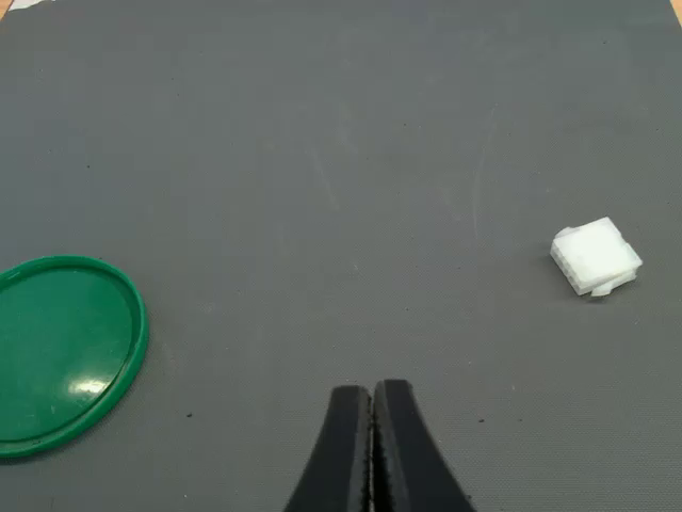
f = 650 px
Question: Does the small white terminal at x=596, y=256 stretch wider than 0.43 inches?
Answer: yes

Question: Estimate the camera's range to the round green lid at x=59, y=350.
Answer: around 10.2 inches

Question: Need depth of the small white terminal at x=596, y=256 from the camera.
Answer: around 9.8 inches

